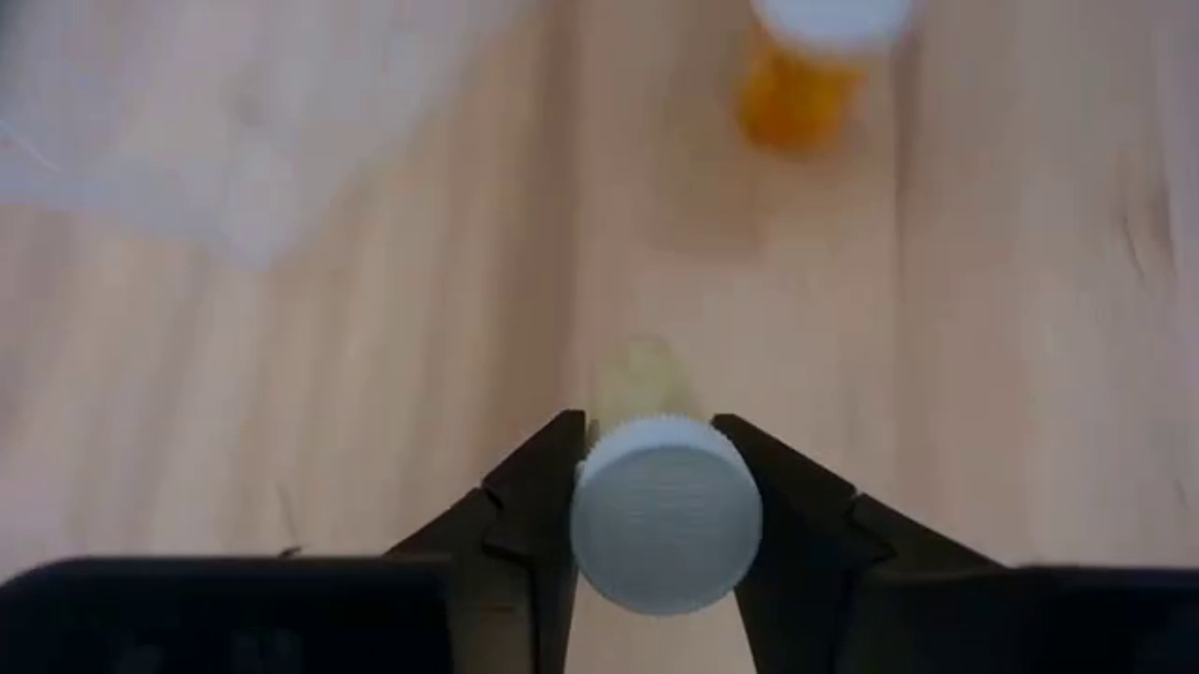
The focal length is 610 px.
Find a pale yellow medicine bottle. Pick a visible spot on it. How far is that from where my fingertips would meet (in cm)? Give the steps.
Where the fingertips would meet: at (660, 449), depth ≈ 11.0 cm
Pale yellow medicine bottle: at (637, 382), depth ≈ 20.2 cm
Ahead = object depth − fingertip depth = 20.2 − 11.0 = 9.2 cm
Right of the fingertips ≈ 0.1 cm
Down from the fingertips ≈ -0.6 cm
Total distance = √(ahead² + right² + down²) = √(9.2² + 0.1² + (-0.6)²) = 9.2 cm
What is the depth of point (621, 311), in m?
0.211
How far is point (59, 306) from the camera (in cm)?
22.5
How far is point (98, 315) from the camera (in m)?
0.223
